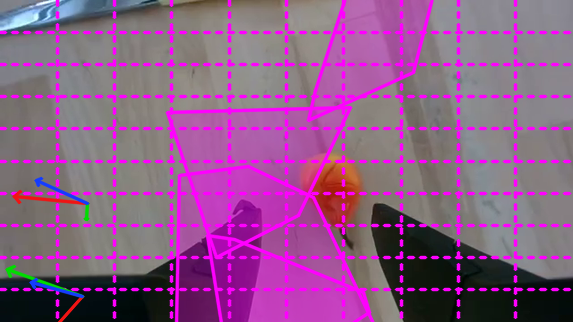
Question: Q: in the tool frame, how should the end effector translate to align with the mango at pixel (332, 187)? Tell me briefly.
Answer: 9 mm to the right and 3 mm up, roughly.

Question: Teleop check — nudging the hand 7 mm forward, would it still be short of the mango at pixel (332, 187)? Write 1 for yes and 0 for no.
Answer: 1

